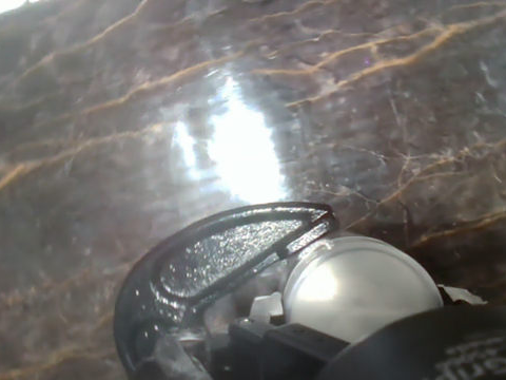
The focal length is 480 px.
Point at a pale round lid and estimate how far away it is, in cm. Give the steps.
Pixel: (362, 285)
Opposite edges: (286, 314), (414, 259)
Apparent size = √((414 - 286)² + (314 - 259)²) = 139 px
Actual size ≈ 6.0 cm
Depth = focal length × actual size / apparent size = 480 × 6.0 / 139 = 20.7 cm
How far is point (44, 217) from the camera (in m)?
0.275
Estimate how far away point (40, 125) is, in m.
0.275
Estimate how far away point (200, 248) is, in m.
0.256
